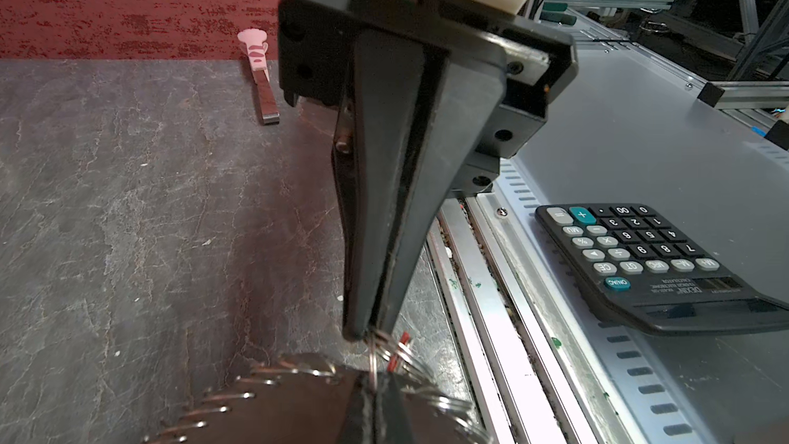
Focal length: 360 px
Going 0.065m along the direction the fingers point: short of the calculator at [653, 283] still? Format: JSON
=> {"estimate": true}
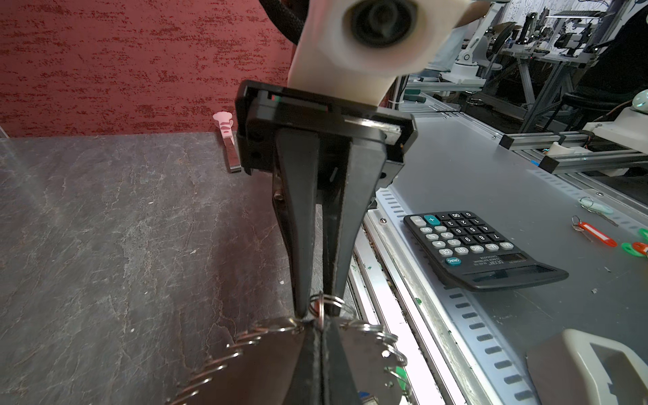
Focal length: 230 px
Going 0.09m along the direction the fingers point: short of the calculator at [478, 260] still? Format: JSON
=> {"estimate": true}
